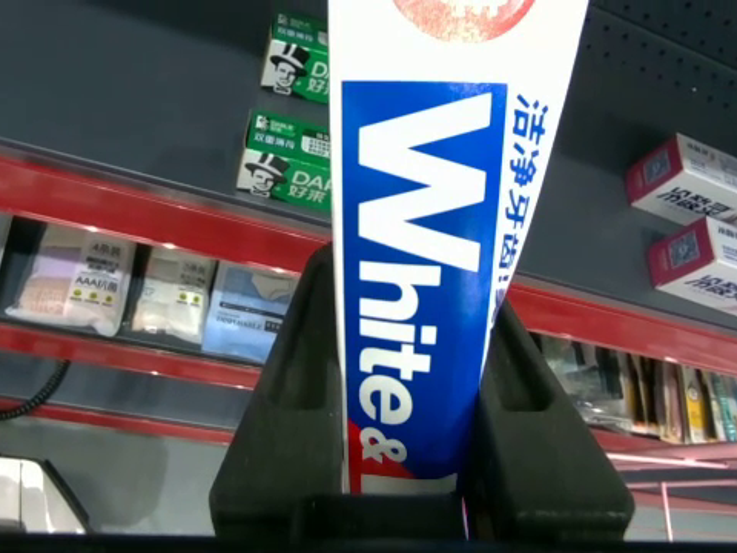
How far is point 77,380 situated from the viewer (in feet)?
3.207

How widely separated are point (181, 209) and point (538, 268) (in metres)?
0.278

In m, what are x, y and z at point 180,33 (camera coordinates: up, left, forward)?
(0.187, 0.144, 0.377)

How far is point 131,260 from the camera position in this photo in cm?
69.8

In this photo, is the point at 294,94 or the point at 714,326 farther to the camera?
the point at 714,326

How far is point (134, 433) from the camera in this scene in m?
1.036

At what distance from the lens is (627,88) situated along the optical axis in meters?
0.571

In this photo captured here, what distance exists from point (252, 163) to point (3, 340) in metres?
0.550

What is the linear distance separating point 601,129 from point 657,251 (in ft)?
0.470

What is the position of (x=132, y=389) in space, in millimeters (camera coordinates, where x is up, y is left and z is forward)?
(-231, 482, 1006)

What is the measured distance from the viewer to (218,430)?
1.043 metres

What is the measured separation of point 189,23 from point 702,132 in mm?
572

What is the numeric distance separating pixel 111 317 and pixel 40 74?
15.82 inches

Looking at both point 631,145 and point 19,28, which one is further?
point 631,145

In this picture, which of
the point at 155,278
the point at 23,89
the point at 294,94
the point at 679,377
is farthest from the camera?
the point at 679,377

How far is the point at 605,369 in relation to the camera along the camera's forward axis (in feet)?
2.833

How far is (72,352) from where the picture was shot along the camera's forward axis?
2.197 ft

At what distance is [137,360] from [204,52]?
46.2cm

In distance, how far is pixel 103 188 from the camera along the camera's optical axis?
30.9 cm

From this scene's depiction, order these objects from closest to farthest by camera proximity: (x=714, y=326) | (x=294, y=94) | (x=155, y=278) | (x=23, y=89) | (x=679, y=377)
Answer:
1. (x=23, y=89)
2. (x=294, y=94)
3. (x=714, y=326)
4. (x=155, y=278)
5. (x=679, y=377)

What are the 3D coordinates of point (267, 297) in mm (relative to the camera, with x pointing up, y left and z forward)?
(-30, 144, 710)

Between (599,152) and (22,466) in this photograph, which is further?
(22,466)

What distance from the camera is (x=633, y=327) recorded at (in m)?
0.446
